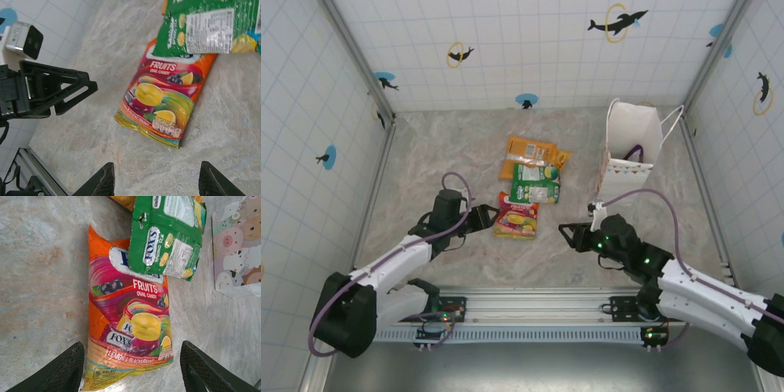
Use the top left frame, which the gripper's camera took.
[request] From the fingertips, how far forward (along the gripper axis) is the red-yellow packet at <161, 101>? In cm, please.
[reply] Close to 16.3 centimeters.
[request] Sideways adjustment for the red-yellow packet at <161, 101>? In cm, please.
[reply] From here, 0.7 centimeters to the right.
